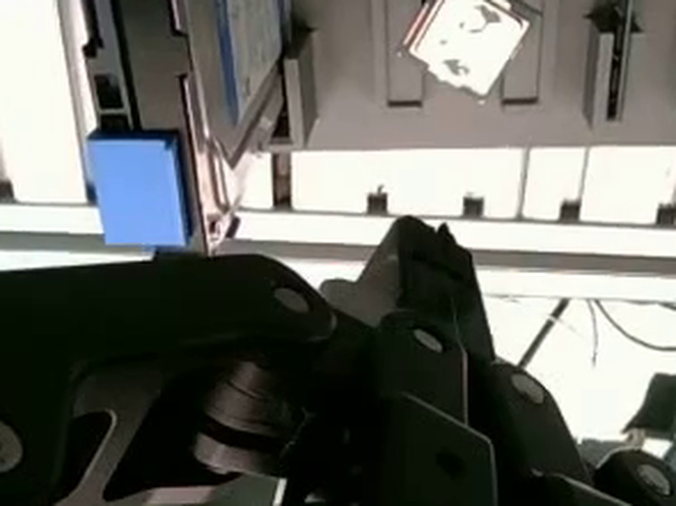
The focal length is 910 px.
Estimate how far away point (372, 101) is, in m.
0.348
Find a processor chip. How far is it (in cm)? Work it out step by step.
Pixel: (466, 33)
Endpoints: (423, 7), (509, 59)
Size in pixels = √((509 - 423)² + (59 - 7)²) = 100 px
True size ≈ 3.6 cm
Depth = focal length × true size / size in pixels = 910 × 3.6 / 100 = 32.8 cm
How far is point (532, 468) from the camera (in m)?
0.108
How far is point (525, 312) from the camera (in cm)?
137.3
